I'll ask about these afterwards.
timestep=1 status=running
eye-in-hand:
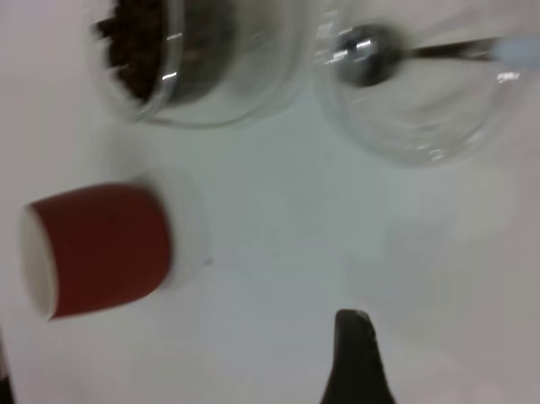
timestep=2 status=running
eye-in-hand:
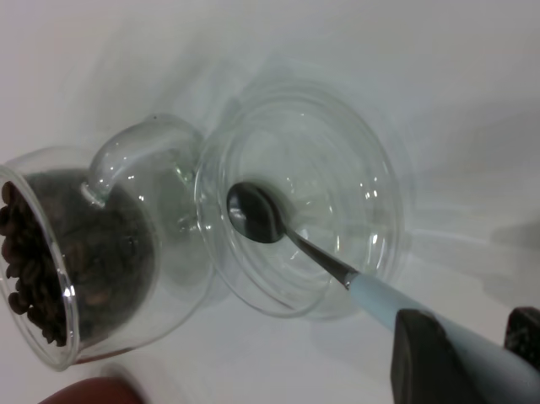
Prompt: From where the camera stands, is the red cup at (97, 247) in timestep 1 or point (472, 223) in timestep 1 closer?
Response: Point (472, 223) in timestep 1, it seems.

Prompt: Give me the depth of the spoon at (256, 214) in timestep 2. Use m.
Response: It's roughly 0.200 meters from the lens.

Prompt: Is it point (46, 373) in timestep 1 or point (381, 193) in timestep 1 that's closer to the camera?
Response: Point (381, 193) in timestep 1, it seems.

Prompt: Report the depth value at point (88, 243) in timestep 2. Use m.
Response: The depth is 0.180 meters.

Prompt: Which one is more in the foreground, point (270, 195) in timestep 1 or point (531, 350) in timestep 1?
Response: Going with point (531, 350) in timestep 1.

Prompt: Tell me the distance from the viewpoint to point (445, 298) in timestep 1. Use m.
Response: Approximately 0.224 meters.

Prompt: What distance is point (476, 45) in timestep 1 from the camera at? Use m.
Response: 0.197 meters, roughly.

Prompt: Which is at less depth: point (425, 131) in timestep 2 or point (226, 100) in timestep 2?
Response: The closer one is point (425, 131) in timestep 2.

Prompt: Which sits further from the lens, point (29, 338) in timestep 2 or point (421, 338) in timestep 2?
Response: Point (29, 338) in timestep 2, by depth.

